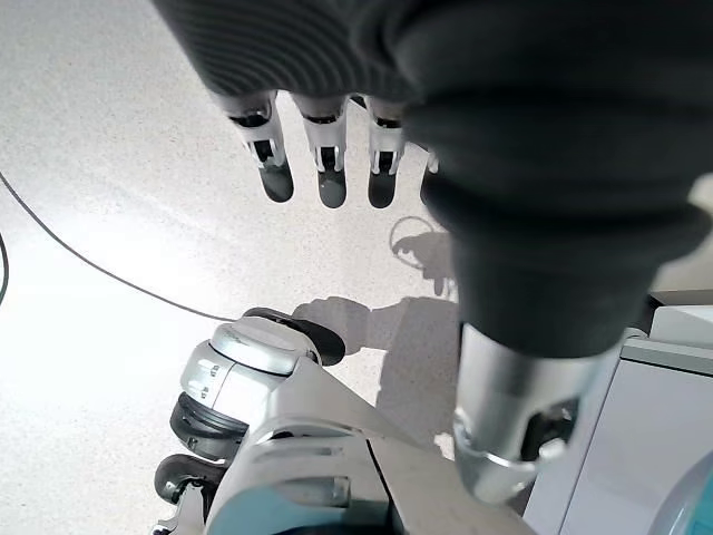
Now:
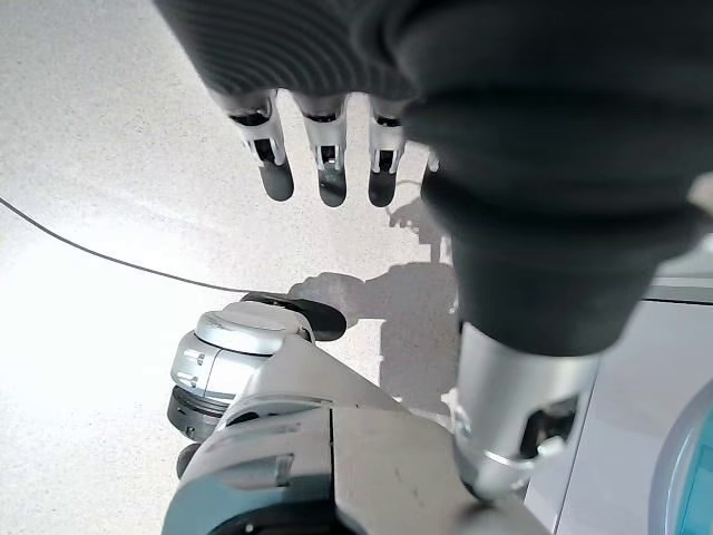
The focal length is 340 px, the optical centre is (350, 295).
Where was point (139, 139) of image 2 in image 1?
[171, 149]
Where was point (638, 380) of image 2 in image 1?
[635, 445]
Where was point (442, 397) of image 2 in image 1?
[435, 437]
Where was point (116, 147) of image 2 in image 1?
[148, 153]
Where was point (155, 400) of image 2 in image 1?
[145, 405]
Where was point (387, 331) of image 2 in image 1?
[387, 363]
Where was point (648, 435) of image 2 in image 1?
[641, 504]
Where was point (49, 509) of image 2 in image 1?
[19, 504]
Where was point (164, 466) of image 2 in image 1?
[142, 474]
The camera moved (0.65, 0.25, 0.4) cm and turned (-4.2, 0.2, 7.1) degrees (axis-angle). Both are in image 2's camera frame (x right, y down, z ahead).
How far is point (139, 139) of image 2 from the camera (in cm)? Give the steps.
In image 1: (171, 149)
Lens distortion: small
Without the rotation = (171, 149) rotated by (4.2, -0.2, -7.1) degrees = (145, 143)
Disparity in x = 145 - 139 = 6 px, too small to triangulate
Depth by eye ~ 57.1 cm
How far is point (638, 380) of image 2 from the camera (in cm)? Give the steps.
In image 1: (635, 445)
Lens distortion: small
Without the rotation = (635, 445) rotated by (4.2, -0.2, -7.1) degrees = (640, 381)
Disparity in x = 640 - 638 = 2 px, too small to triangulate
Depth by eye ~ 52.1 cm
